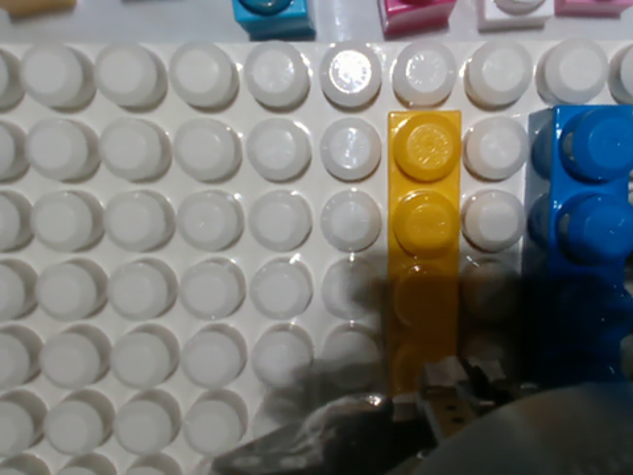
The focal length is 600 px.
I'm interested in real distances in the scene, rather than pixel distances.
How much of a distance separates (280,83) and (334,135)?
0.031 m

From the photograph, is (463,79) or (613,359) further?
(463,79)

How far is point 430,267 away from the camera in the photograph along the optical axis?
0.256m

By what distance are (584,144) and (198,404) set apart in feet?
0.659

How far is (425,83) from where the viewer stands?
0.251m

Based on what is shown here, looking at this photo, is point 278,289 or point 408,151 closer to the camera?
point 408,151

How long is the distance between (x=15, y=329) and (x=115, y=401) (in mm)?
57

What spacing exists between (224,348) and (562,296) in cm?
14.8

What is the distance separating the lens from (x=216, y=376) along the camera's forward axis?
0.906 feet

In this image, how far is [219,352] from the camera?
0.275 metres

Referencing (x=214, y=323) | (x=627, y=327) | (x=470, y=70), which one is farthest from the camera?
(x=214, y=323)

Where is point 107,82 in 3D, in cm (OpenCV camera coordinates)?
(-8.8, -6.5, 26.0)

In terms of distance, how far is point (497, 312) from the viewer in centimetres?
26.0

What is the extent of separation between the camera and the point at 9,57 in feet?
0.883

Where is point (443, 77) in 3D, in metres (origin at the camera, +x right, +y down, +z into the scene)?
(0.054, -0.068, 0.250)

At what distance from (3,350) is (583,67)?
28.1 cm

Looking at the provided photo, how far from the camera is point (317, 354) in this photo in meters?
0.282

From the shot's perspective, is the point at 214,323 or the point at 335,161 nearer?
the point at 335,161

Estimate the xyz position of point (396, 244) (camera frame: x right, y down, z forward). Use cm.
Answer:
(3.5, 0.3, 26.0)

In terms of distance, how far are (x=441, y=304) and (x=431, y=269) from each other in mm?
15

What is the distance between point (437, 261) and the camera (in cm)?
25.6

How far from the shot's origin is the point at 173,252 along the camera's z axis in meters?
0.283

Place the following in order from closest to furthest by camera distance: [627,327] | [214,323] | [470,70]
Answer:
[627,327]
[470,70]
[214,323]
